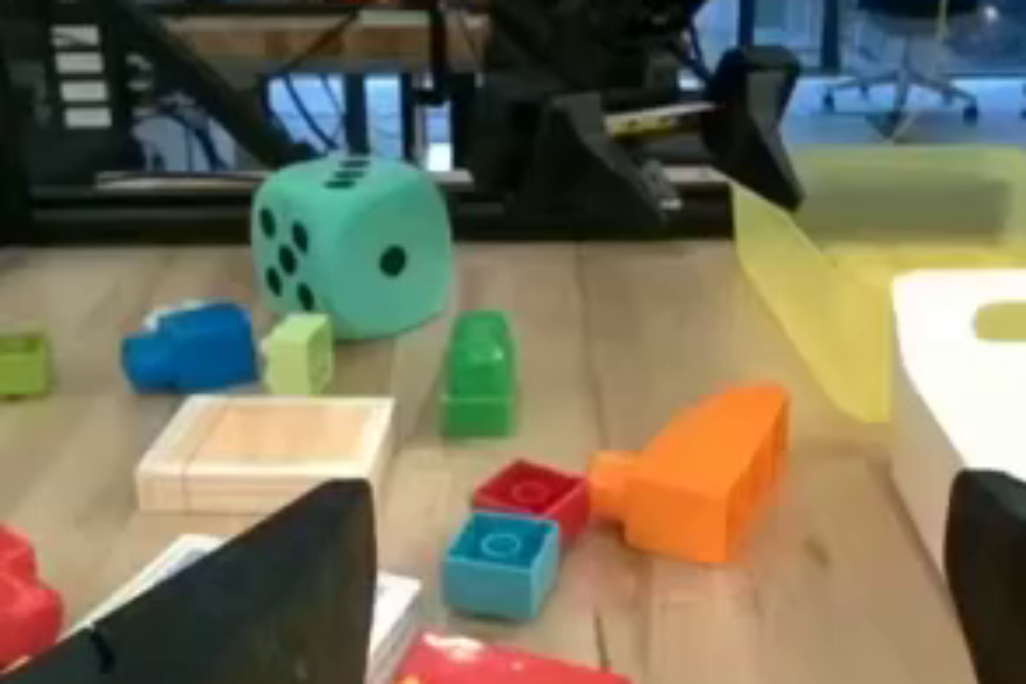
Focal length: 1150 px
Guess how far the teal die at pixel (350, 211) is from the lens.
Approx. 22.0 inches.
Edge to edge, how wide is the blue block at pixel (497, 574)?
Approx. 1.5 inches.
I'm curious how wide the teal die at pixel (350, 211) is.
Approx. 4.1 inches.
Estimate the camera's range to the green block at pixel (8, 354).
Approx. 20.7 inches.
Now find how far the green block at pixel (8, 354) is from the teal die at pixel (350, 211).
Approx. 6.7 inches.
